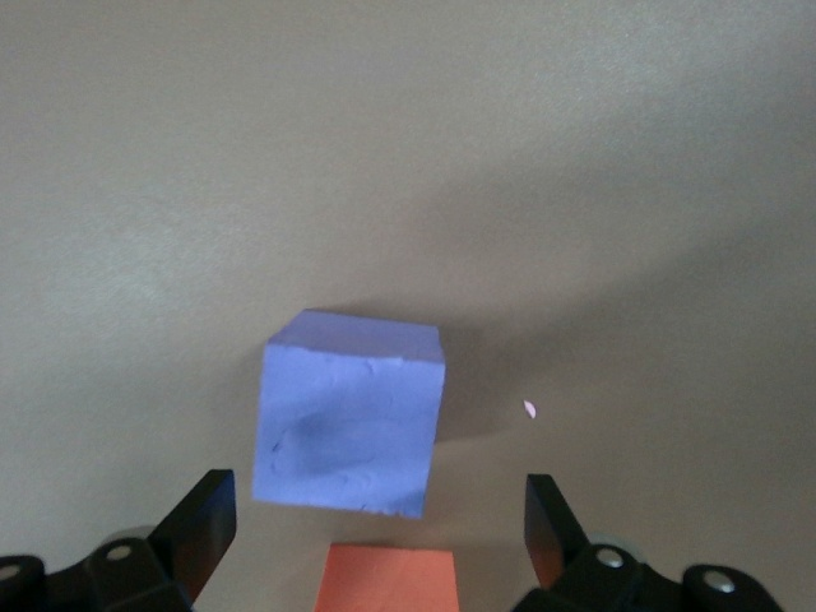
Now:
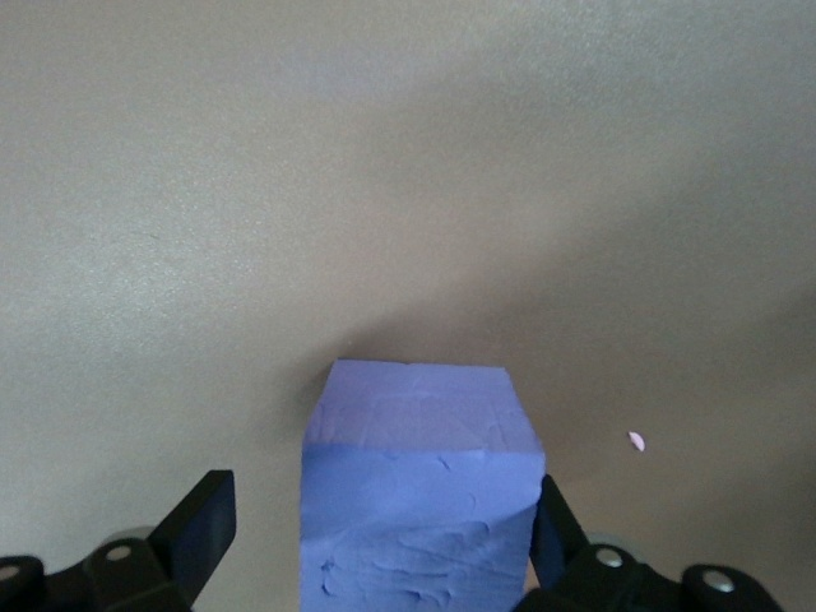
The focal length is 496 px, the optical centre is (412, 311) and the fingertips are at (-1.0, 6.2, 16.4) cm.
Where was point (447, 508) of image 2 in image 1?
[371, 404]
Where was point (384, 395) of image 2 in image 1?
[335, 329]
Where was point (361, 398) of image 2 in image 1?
[317, 329]
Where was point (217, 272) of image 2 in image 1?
[206, 235]
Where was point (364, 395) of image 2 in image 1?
[319, 328]
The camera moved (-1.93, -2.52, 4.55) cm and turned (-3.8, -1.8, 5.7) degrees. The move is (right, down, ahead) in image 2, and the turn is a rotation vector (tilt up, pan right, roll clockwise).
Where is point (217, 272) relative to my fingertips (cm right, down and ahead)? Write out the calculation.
Same point in image 1: (206, 235)
Lens distortion: small
With the camera's turn undone = (206, 235) rotated by (3.8, 1.8, -5.7) degrees = (214, 222)
Parallax in y = 222 − 272 = -50 px
Pixels from centre = 222 − 311 = -89 px
Depth = (focal length × move down − pixels from centre × move ahead) / parallax = (496 × (-2.52) − (-89) × 4.55) / (-50) = (-1249.92 − (-404.95)) / (-50) = -844.97 / (-50) = 16.9 cm
Right of the camera = (x − centre x) × depth / focal length = (217 − 412) × 16.9 / 496 = -6.6 cm
Down from the camera = (y − centre y) × depth / focal length = (272 − 311) × 16.9 / 496 = -1.3 cm
From the fingertips = (right, down, depth) − fingertips = (-6.6, -1.3, 16.9) − (-1.0, 6.2, 16.4) = (-5.6, -7.5, 0.5) cm
If I closed now, would that point be between the fingertips? no
